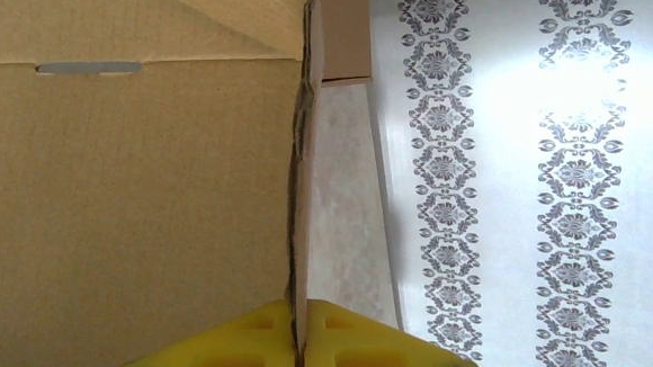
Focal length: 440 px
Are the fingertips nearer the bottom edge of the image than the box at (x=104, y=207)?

Yes

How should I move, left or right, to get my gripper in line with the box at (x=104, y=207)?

Left

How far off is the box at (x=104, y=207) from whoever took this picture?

0.141 meters

